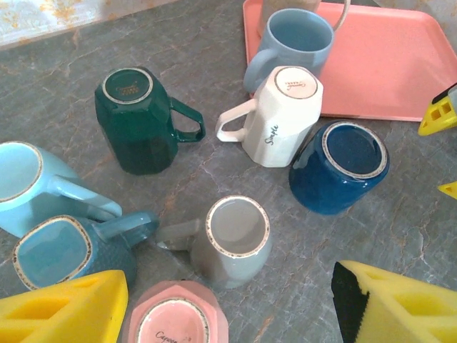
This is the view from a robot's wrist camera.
Judging by eye, the base-up pink mug near (176, 311) is 186 mm from the camera.
Judging by eye, the base-up white mug near (283, 111) is 286 mm from the camera.
Judging by eye, the pink tray is 491 mm from the camera.
Judging by eye, the dark blue mug near (343, 162) is 286 mm from the camera.
The base-up pink mug near (176, 311) lies at a distance from the base-up white mug near (283, 111) of about 206 mm.
Edge to edge, the dark blue mug near (343, 162) spans 78 mm.
Measured along its longest side, the dark blue mug near (343, 162) is about 114 mm.
